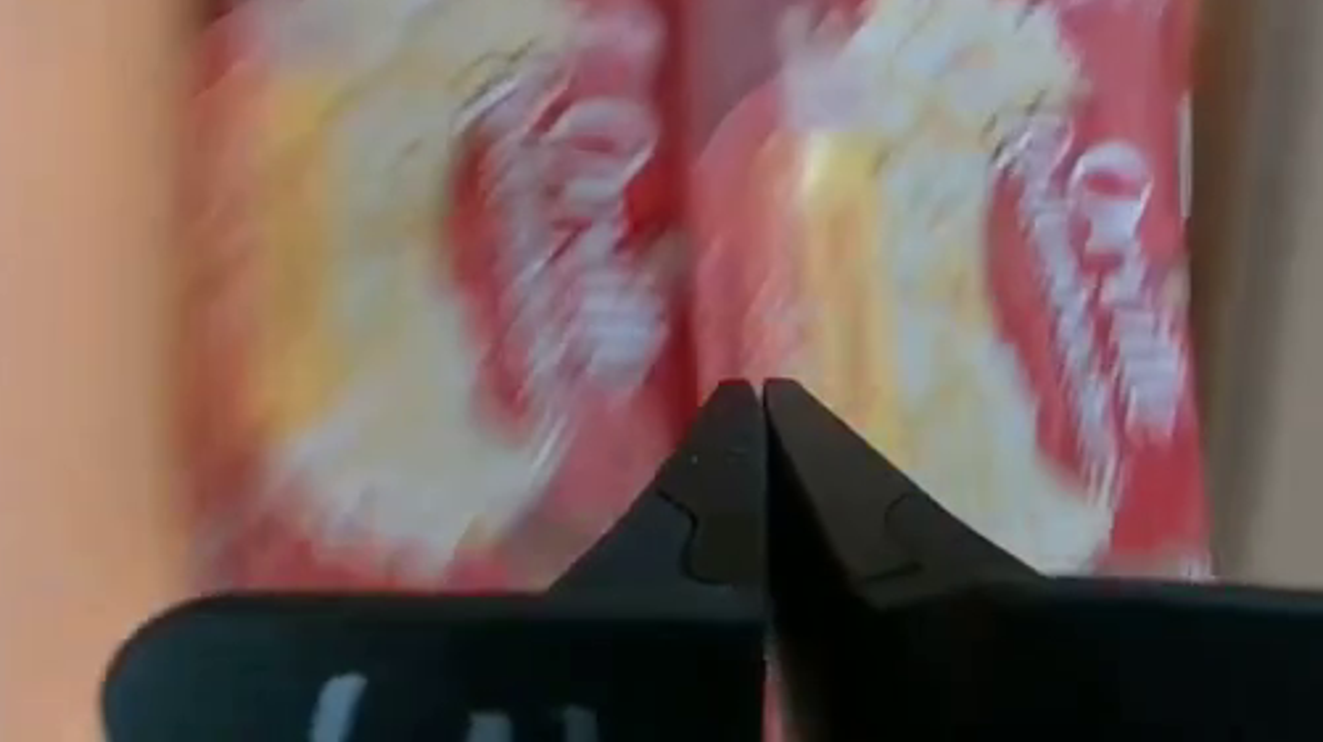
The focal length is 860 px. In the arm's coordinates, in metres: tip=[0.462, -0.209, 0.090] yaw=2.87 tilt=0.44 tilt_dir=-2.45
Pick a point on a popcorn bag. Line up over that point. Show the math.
Popcorn bag: pixel (933, 88)
Going straight down, the gripper lands at: (660, 379)
Offset right in the picture ~ 0.053 m
Offset up in the picture ~ 0.053 m
Picture right, in the arm's axes = (cos(yaw), sin(yaw)) = (cos(2.87), sin(2.87)) = (-0.963, 0.268)
Picture up, in the arm's axes = (-sin(yaw), cos(yaw)) = (-0.268, -0.963)
Move = offset right * picture right + offset up * picture up = 0.053 * (-0.963, 0.268) + 0.053 * (-0.268, -0.963) = (-0.065, -0.037) m
Goal = tip + move = (0.462, -0.209) + (-0.065, -0.037) = (0.397, -0.246) m
Distance to move = sqrt((-0.065)**2 + (-0.037)**2) = 0.075 m
Lined up already (within 0.02 m)? 0.075 >= 0.02, so no
